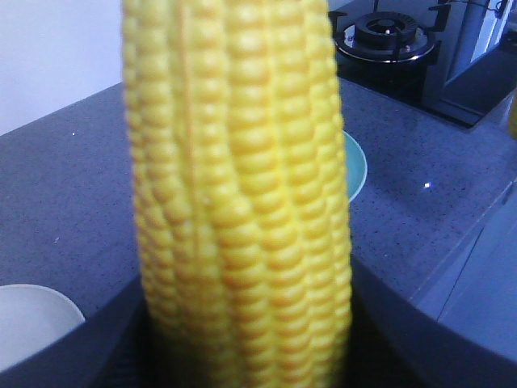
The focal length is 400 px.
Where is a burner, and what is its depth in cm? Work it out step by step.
Position in the image: (381, 36)
Edge pixels: (344, 37), (433, 37)
Span in the image = 433 - 344 = 89 px
True span ~ 16.5 cm
Depth = focal length * true span / span in the image = 400 * 16.5 / 89 = 74.2 cm
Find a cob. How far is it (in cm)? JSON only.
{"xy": [234, 117], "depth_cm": 7.0}
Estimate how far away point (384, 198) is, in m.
0.524
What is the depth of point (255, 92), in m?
0.069
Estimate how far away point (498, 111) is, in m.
0.653
